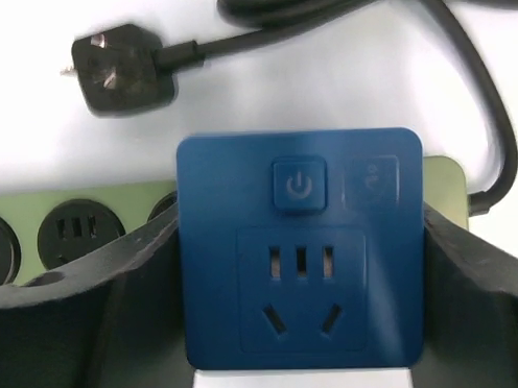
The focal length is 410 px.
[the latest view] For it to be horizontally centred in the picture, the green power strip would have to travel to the right.
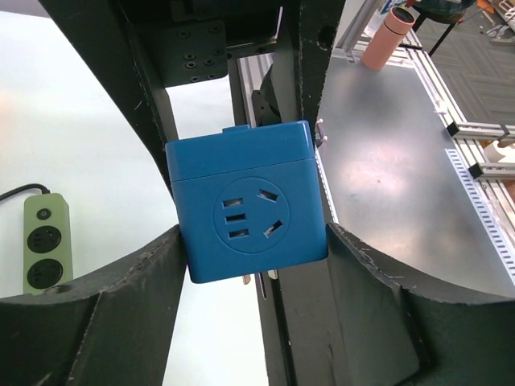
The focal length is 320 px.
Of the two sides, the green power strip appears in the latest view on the left.
